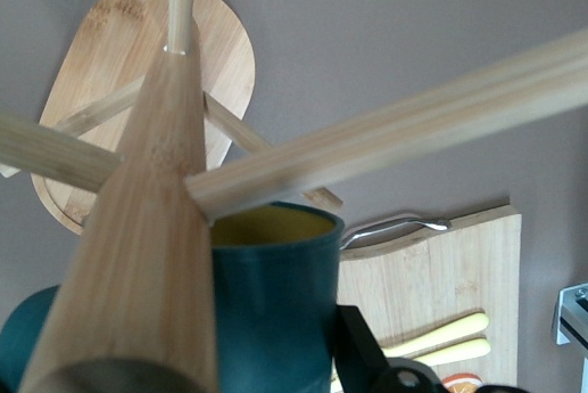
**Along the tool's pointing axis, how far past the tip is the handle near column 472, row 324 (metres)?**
Close to 0.252m.

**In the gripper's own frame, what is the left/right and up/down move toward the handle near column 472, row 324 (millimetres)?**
Move 241mm right and 115mm down.

